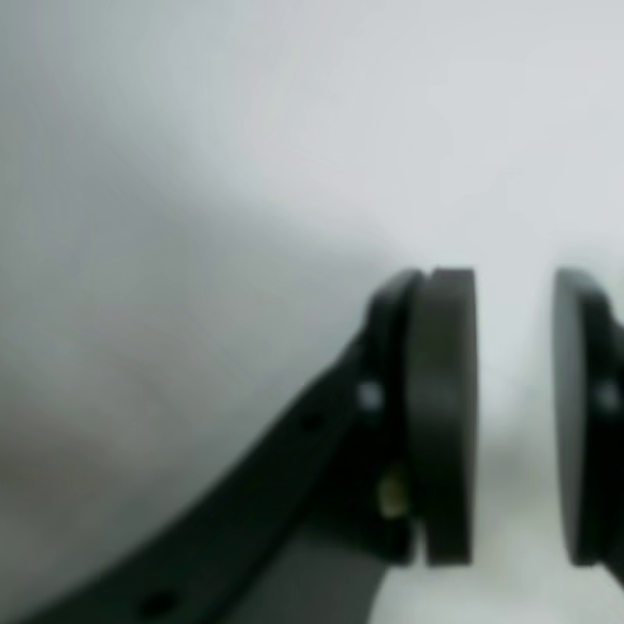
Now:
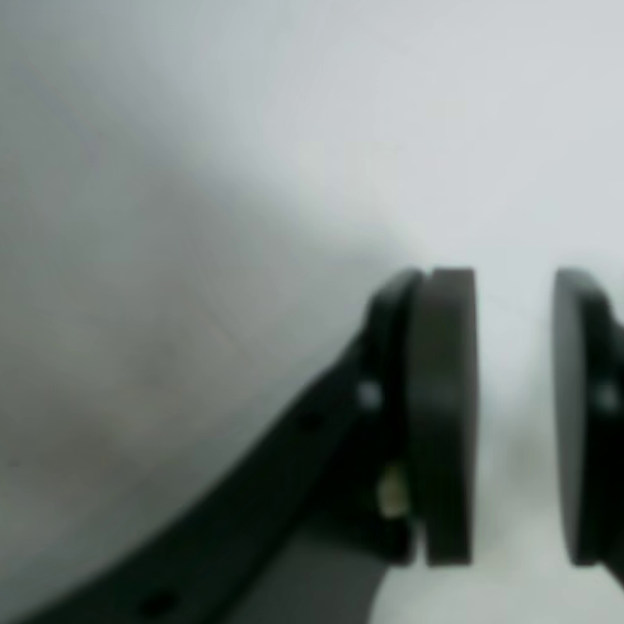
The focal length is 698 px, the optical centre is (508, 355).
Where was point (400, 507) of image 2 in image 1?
on the gripper
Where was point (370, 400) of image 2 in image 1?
on the gripper
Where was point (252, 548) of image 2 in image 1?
on the gripper
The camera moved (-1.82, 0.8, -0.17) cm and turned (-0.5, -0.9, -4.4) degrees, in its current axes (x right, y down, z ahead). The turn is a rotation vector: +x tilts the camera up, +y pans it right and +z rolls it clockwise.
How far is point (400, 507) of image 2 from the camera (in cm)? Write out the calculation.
In image 1: it moves with the camera, so can't triangulate
Depth by eye ≈ 9.8 cm
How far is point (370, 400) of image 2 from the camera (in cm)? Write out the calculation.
In image 1: it moves with the camera, so can't triangulate
Depth by eye ≈ 8.8 cm
